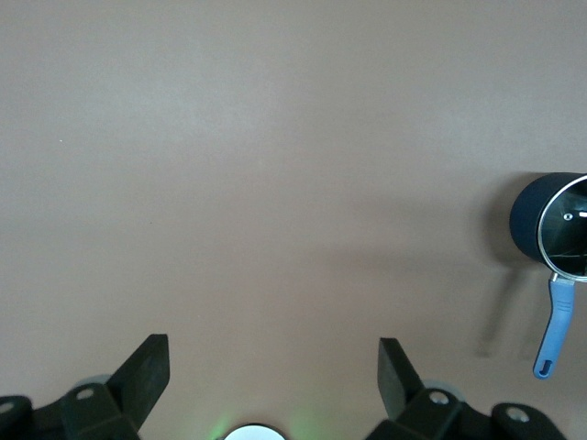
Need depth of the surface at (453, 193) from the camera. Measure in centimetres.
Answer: 61.5
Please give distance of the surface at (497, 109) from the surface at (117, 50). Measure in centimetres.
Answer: 63.7
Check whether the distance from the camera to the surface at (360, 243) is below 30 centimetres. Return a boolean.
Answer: False
